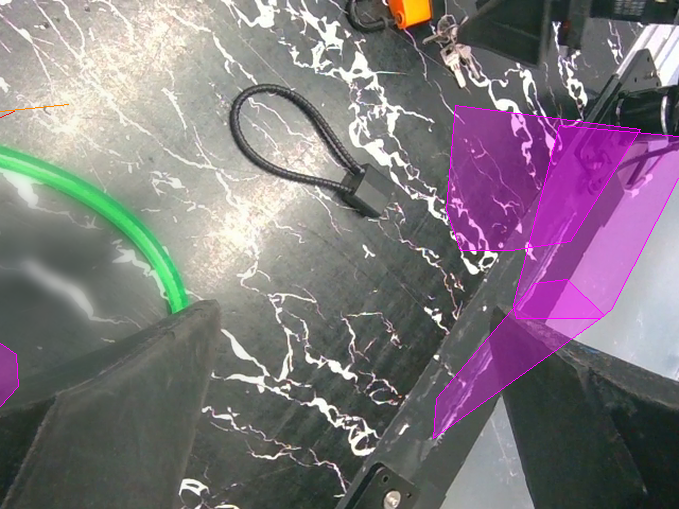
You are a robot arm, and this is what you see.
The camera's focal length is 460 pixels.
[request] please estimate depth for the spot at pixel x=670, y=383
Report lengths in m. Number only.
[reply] 0.079
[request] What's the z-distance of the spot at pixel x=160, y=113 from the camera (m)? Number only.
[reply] 0.300
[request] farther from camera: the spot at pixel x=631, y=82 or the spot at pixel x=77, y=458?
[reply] spot at pixel x=631, y=82
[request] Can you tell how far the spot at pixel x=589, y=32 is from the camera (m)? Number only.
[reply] 0.519
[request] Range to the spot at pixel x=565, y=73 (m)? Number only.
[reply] 0.505
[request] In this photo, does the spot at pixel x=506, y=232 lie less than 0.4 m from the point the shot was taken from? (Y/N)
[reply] N.
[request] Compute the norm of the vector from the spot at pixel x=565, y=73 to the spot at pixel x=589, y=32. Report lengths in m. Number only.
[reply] 0.067
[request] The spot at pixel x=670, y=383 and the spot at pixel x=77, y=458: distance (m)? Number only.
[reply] 0.104
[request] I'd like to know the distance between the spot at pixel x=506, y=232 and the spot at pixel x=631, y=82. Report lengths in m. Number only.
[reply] 0.287
